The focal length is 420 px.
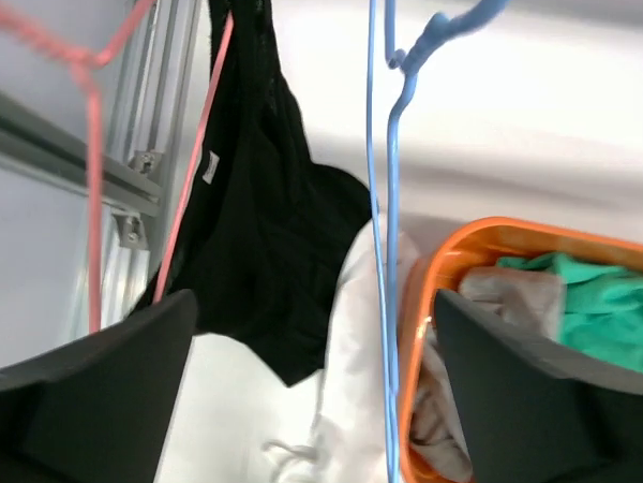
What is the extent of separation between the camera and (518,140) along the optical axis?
56.3 centimetres

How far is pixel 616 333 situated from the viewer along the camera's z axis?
1.413 ft

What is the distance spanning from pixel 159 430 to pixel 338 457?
0.411 metres

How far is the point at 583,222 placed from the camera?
55.3 centimetres

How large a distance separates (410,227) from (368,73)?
0.702 feet

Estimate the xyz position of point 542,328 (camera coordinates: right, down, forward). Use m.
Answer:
(0.217, 0.086, 0.410)

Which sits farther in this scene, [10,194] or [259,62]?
[10,194]

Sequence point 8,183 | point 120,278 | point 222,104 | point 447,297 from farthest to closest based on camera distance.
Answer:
1. point 120,278
2. point 8,183
3. point 222,104
4. point 447,297

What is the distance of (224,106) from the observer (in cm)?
27.9

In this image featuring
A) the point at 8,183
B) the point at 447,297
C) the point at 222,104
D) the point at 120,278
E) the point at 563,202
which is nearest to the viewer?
the point at 447,297

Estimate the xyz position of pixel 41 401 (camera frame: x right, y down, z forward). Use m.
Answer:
(-0.046, 0.026, 0.067)

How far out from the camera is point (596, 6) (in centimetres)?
58.1

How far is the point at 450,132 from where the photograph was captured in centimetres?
56.2

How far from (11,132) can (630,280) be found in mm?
544

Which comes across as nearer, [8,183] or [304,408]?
[8,183]

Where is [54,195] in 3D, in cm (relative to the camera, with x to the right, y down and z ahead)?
(-33.0, -5.6, 51.2)

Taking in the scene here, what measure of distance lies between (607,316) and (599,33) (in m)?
0.402

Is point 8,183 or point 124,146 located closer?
point 8,183

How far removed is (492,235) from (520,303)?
77 millimetres

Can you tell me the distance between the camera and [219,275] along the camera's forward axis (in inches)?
13.88

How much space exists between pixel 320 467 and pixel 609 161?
53.9 centimetres

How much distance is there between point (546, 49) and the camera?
1.891 ft

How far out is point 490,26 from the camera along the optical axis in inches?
22.79
